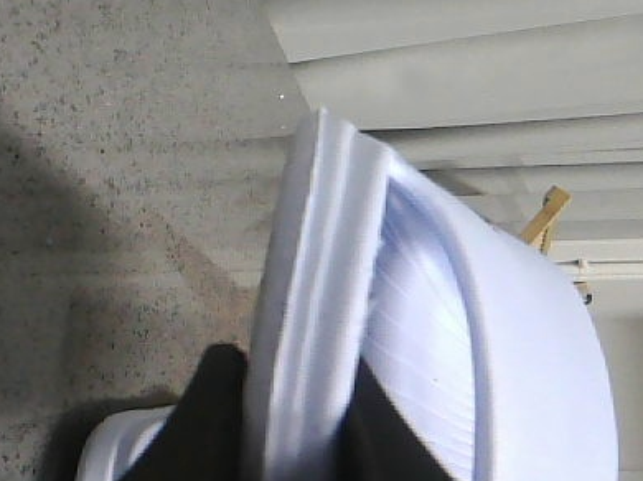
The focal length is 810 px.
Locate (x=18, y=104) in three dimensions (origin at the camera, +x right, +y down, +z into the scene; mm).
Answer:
(-110, -49, 288)

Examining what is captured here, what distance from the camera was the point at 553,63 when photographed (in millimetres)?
781

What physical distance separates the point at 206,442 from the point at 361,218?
0.109 ft

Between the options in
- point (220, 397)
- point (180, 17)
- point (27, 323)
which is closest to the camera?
point (220, 397)

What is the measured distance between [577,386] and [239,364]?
78mm

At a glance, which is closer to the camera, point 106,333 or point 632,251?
point 106,333

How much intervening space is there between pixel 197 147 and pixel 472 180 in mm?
727

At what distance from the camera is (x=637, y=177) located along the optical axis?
1.129 meters

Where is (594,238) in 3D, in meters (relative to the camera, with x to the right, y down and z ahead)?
(0.450, -0.006, 1.376)

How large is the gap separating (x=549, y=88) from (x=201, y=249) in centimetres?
47.8

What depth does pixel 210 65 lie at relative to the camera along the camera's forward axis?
0.513 m

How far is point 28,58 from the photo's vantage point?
294 mm

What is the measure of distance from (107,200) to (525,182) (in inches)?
34.65

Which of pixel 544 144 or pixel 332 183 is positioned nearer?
pixel 332 183

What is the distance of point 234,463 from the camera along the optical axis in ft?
0.283

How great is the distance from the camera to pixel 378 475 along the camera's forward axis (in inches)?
3.23

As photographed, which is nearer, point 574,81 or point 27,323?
point 27,323

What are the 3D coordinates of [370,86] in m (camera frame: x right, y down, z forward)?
(0.049, -0.156, 0.813)

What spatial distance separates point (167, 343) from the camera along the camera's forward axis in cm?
43.5

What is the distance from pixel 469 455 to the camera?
6.78 inches

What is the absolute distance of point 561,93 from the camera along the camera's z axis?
0.839 m

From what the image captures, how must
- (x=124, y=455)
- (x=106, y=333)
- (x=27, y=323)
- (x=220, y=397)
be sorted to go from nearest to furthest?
(x=220, y=397)
(x=27, y=323)
(x=124, y=455)
(x=106, y=333)

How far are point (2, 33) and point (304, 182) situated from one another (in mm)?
215
